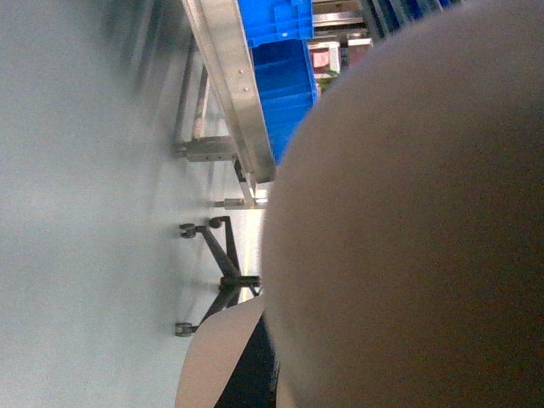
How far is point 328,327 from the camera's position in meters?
0.06

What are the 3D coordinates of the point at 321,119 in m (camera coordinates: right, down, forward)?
(0.008, -0.014, 0.067)

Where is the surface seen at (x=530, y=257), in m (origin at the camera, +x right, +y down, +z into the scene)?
(0.033, 0.007, 0.051)

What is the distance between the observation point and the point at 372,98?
0.202ft

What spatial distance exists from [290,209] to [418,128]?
22mm

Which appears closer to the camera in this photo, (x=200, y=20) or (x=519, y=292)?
(x=519, y=292)

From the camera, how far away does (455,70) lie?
5.7 cm

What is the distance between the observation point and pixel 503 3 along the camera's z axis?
0.06 m

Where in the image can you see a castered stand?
(224, 265)

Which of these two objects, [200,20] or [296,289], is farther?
[200,20]

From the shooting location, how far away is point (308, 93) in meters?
1.01

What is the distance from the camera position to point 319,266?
6.1 cm

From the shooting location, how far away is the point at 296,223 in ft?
0.21

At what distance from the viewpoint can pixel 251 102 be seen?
3.121 ft

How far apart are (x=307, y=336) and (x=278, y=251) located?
1.5 centimetres

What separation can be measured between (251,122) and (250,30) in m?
0.22

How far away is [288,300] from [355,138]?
0.03 metres

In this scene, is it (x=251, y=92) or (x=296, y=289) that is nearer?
(x=296, y=289)
